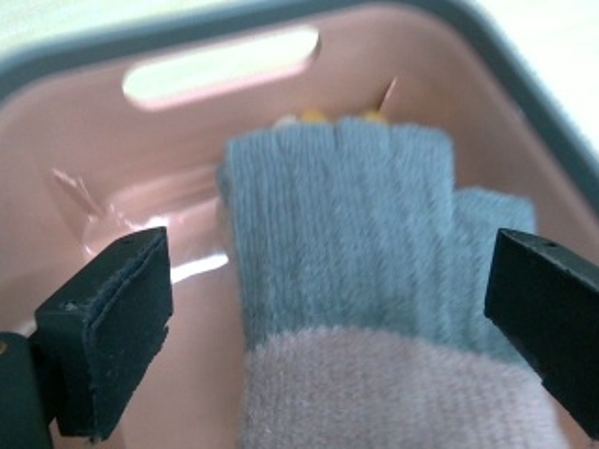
what depth is the surface at (444, 283) at
No need to be exact.
14cm

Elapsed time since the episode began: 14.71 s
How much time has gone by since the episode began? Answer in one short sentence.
14.71 s have gone by since the episode began.

Depth reading at the knitted sock at pixel (365, 281)? No need to be exact.
14cm

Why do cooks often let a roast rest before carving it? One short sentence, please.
Resting helps the meat hold on to its juices when it is cut.

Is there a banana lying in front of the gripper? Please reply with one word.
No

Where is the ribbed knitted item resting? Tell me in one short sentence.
The knitted item is in the pinkish plastic container.

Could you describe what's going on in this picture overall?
A gripper with two dark jaws is positioned over a pinkish plastic container with a dark rim. Inside lies a ribbed knitted item in blue-grey and a paler greyish colour, with small bits of yellow peeking out behind it. The view is a slightly blurry close-up.

